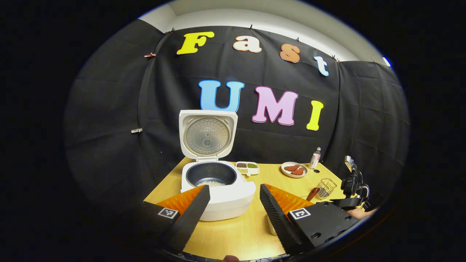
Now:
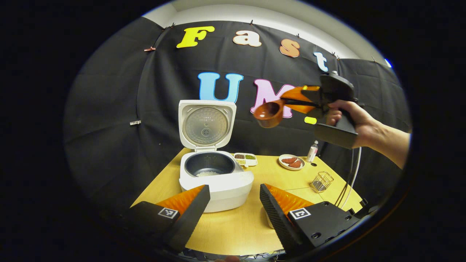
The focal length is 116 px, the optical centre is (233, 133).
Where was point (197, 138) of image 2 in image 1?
[199, 149]
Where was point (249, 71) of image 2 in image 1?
[250, 78]
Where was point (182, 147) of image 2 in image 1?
[184, 156]
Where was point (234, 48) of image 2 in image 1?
[234, 54]
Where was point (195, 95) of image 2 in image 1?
[196, 104]
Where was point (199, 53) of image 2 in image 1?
[200, 60]
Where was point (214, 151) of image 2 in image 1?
[216, 161]
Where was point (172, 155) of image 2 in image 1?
[174, 164]
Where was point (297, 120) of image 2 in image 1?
[299, 127]
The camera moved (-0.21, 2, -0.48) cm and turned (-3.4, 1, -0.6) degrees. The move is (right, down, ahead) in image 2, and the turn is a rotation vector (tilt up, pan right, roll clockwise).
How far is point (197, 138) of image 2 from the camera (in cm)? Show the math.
Match in image 1: (199, 149)
Lens distortion: small
Without the rotation = (199, 149) rotated by (3.4, -1, 0.6) degrees = (197, 142)
Shift in y = 142 - 138 = 4 px, too small to triangulate
Depth ≈ 51.3 cm
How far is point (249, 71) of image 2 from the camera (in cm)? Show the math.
Match in image 1: (250, 78)
Lens distortion: too large to triangulate
Depth ≈ 73.4 cm
